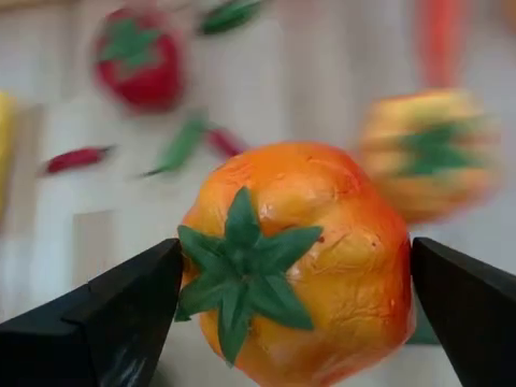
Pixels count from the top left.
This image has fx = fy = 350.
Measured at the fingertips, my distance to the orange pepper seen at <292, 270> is 2 centimetres.
